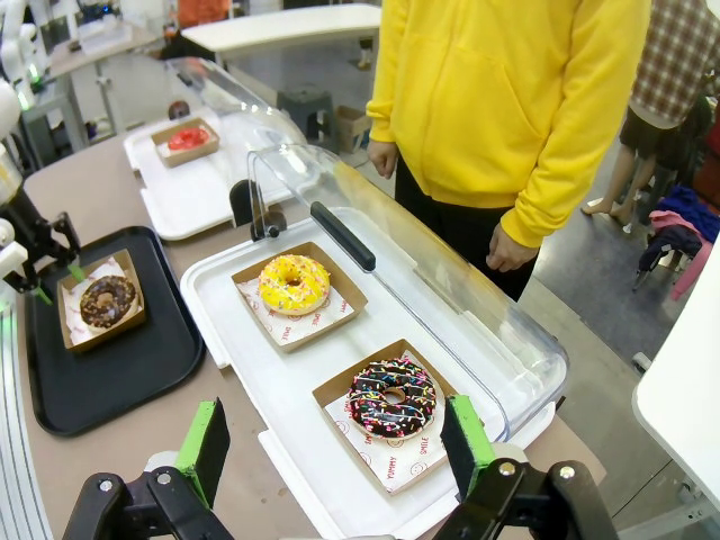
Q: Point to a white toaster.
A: white toaster not visible
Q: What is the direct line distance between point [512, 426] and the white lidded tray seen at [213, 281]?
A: 44.0 cm
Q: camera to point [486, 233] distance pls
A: 69.4 cm
